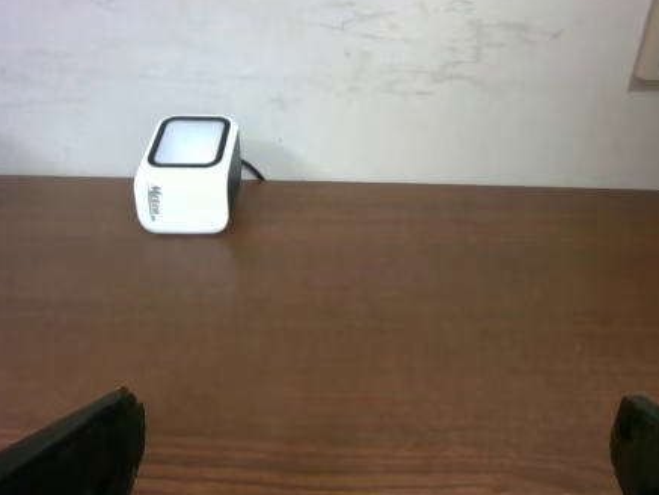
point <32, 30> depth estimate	56.2 cm
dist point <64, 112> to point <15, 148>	8.7 cm
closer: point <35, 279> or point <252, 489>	point <252, 489>
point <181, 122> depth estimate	54.2 cm
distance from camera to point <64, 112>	60.9 cm
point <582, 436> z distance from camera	28.4 cm
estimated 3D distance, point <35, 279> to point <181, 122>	21.2 cm
